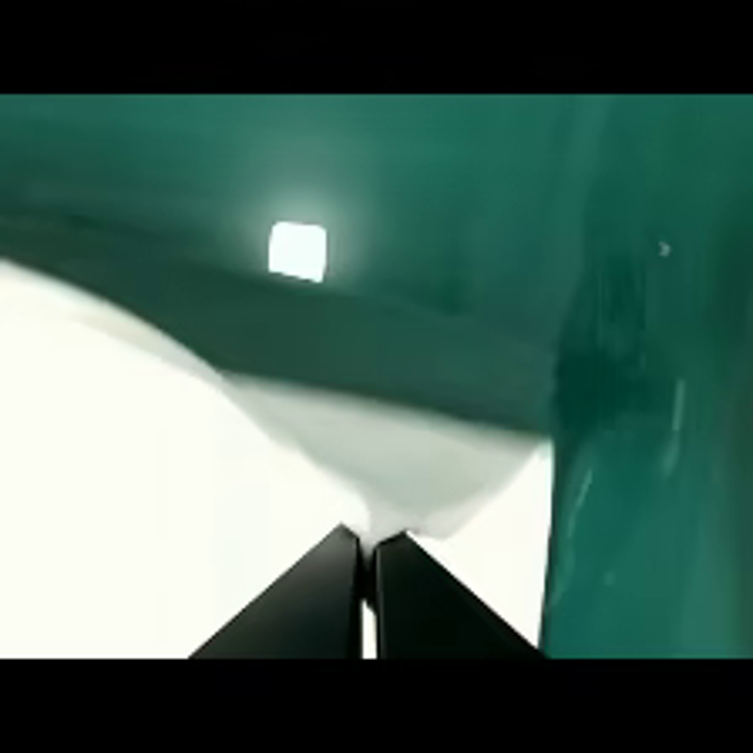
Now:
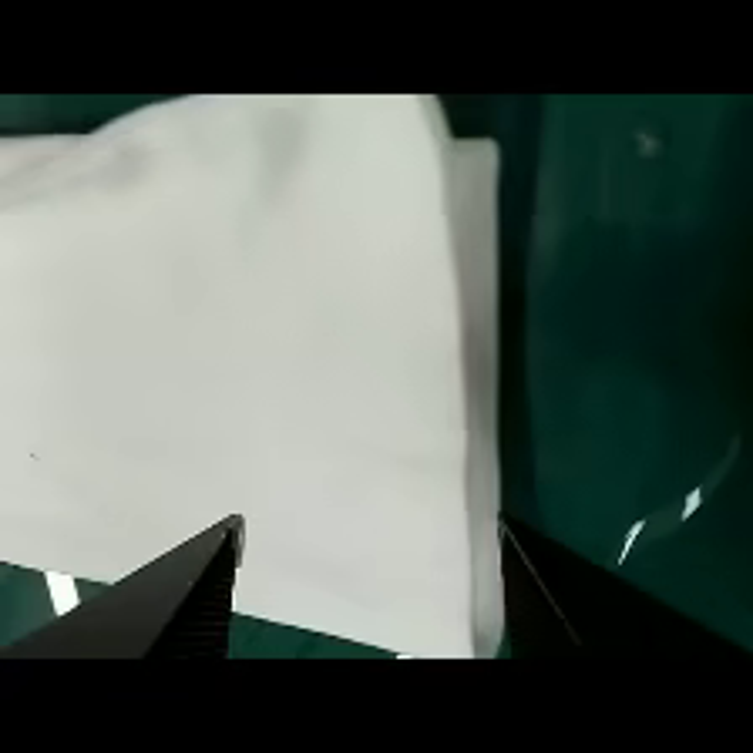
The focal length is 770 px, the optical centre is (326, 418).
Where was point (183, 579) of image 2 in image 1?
on the gripper
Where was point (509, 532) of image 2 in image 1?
on the gripper
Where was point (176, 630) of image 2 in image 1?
on the gripper
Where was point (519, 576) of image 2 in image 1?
on the gripper
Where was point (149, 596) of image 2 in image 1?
on the gripper
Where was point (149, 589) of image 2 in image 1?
on the gripper
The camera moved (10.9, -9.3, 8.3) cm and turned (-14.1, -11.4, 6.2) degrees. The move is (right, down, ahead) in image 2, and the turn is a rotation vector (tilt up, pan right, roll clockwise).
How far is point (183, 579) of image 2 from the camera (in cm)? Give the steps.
In image 1: it moves with the camera, so can't triangulate
Depth ≈ 13.3 cm
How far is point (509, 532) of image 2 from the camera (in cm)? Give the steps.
In image 1: it moves with the camera, so can't triangulate
Depth ≈ 15.5 cm
